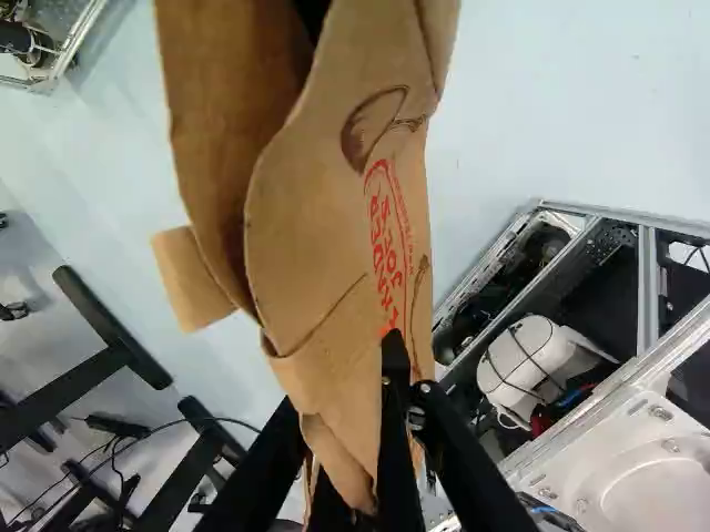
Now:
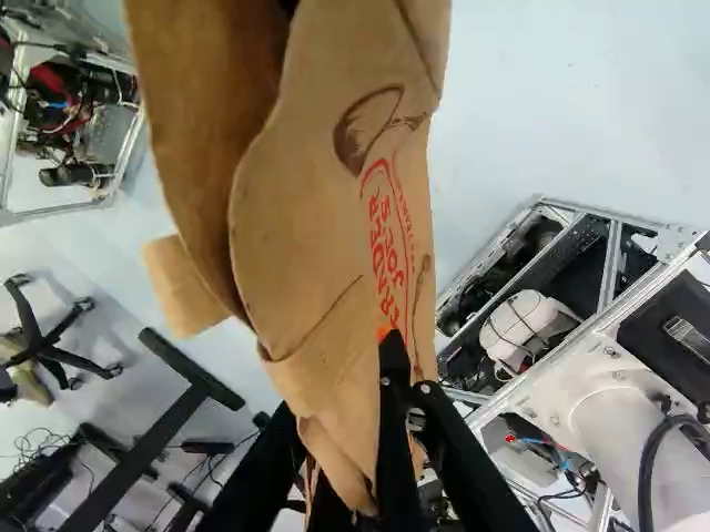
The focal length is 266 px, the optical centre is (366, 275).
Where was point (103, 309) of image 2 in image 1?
[18, 232]
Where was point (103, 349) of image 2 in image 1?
[9, 282]
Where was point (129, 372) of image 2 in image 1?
[35, 318]
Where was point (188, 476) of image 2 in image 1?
[88, 455]
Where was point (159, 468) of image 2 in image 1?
[55, 439]
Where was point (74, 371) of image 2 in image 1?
out of view
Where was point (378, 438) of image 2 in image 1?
on the gripper
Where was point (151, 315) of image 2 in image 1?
[73, 251]
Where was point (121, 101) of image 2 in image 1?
out of view
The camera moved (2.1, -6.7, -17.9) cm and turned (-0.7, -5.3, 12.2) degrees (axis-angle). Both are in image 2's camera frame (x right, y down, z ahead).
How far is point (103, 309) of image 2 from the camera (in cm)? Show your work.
Same point in image 1: (18, 232)
Lens distortion: too large to triangulate
Estimated depth ≈ 121.4 cm
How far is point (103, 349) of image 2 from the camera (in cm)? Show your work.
Same point in image 1: (9, 282)
Lens distortion: too large to triangulate
Estimated depth ≈ 131.3 cm
